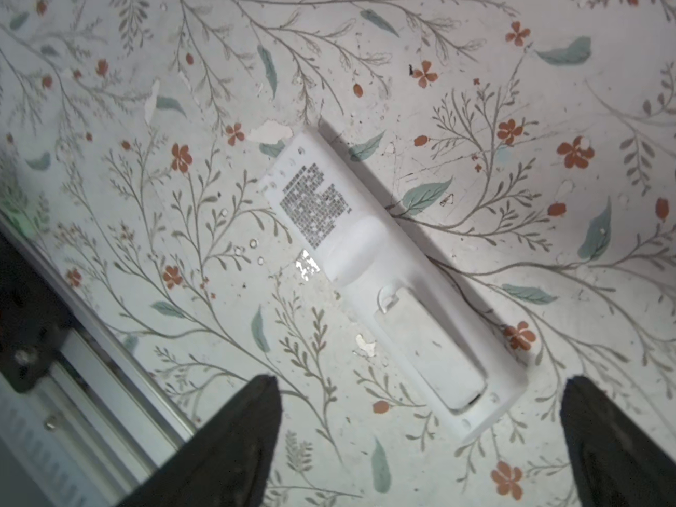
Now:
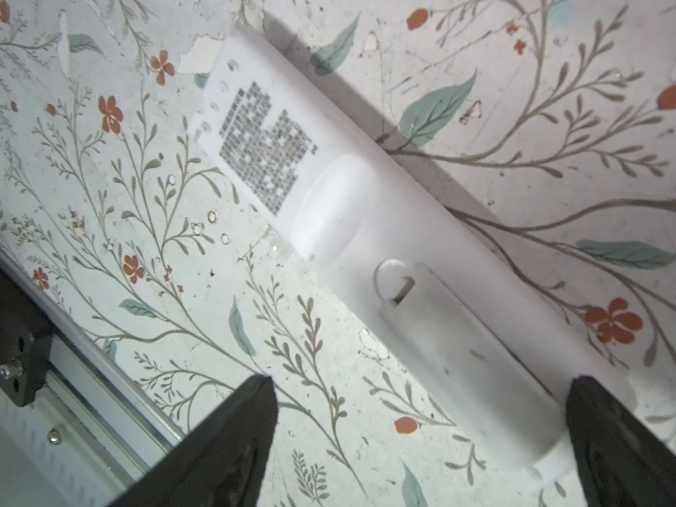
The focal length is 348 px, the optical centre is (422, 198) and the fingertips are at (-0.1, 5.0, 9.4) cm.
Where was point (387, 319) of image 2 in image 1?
[381, 322]
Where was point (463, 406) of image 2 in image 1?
[424, 376]
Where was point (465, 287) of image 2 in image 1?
[434, 305]
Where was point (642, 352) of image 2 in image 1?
[534, 355]
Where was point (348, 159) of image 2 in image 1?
[370, 219]
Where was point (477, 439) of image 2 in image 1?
[432, 402]
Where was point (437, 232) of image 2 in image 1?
[420, 270]
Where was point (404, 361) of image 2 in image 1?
[386, 354]
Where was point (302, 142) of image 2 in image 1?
[342, 205]
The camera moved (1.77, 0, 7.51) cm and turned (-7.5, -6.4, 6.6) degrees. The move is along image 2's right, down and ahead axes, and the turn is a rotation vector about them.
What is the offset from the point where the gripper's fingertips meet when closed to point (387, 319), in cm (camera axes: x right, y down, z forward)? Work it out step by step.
In image 1: (381, 322)
Lens distortion: small
With the camera's turn undone = (381, 322) rotated by (7.5, 6.4, -6.6) degrees = (432, 274)
Disparity in x = 432 - 387 = 45 px
Pixels from centre = 432 - 422 = 10 px
Depth = (focal length * move right - pixels from centre * move ahead) / disparity = (348 * 1.77 - 10 * 7.51) / 45 = (615.96 - 75.1) / 45 = 540.86 / 45 = 12.0 cm
Right of the camera ≈ -1.2 cm
Down from the camera ≈ 3.9 cm
Offset = (right, down, depth) - fingertips = (-1.2, 3.9, 12.0) - (-0.1, 5.0, 9.4) = (-1.1, -1.1, 2.6) cm
Between the fingers? no
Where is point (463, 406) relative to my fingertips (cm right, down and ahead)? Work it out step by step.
In image 1: (424, 376)
Lens distortion: small
With the camera's turn undone = (424, 376) rotated by (7.5, 6.4, -6.6) degrees = (479, 320)
Disparity in y = 320 - 406 = -86 px
Pixels from centre = 320 - 198 = 122 px
Depth = (focal length * move down - pixels from centre * move ahead) / disparity = (348 * 0 - 122 * 7.51) / (-86) = (0 - 916.22) / (-86) = -916.22 / (-86) = 10.7 cm
Right of the camera ≈ 1.2 cm
Down from the camera ≈ 6.0 cm
Offset = (right, down, depth) - fingertips = (1.2, 6.0, 10.7) - (-0.1, 5.0, 9.4) = (1.3, 1.0, 1.3) cm
Between the fingers? maybe
